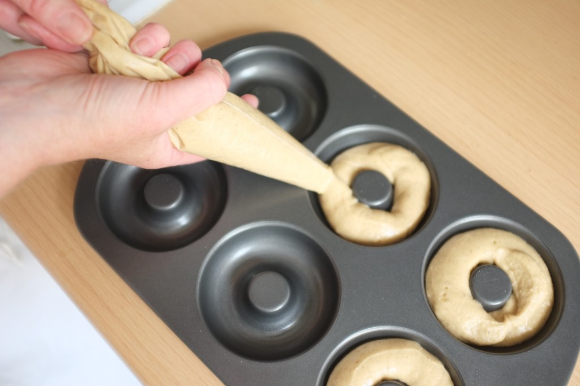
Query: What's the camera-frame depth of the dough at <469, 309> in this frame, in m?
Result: 0.38 metres
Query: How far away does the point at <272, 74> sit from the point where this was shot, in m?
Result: 0.48 metres
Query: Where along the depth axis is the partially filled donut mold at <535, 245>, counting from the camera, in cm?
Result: 40 centimetres
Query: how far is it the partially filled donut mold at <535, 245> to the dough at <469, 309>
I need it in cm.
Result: 6 centimetres
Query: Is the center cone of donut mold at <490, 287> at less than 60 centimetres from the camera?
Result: yes
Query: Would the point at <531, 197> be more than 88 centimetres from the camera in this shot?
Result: no
